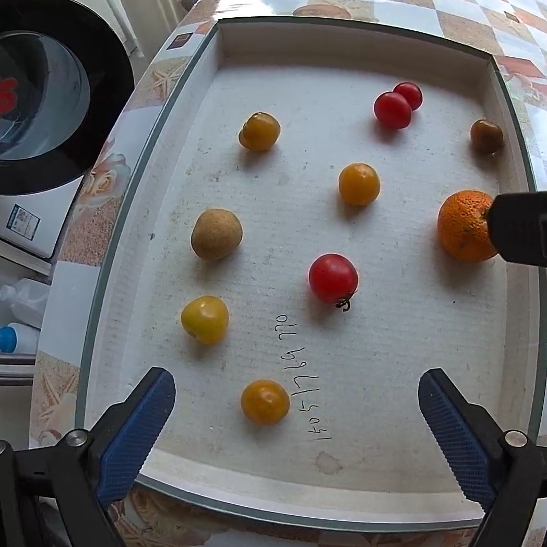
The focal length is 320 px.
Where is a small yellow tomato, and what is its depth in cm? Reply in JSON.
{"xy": [204, 319], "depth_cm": 13.7}
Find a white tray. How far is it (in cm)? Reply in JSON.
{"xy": [369, 467], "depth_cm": 13.4}
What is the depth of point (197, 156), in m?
0.182
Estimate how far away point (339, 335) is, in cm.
15.0
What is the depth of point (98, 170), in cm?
19.2
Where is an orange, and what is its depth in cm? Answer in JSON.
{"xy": [462, 217], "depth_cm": 13.4}
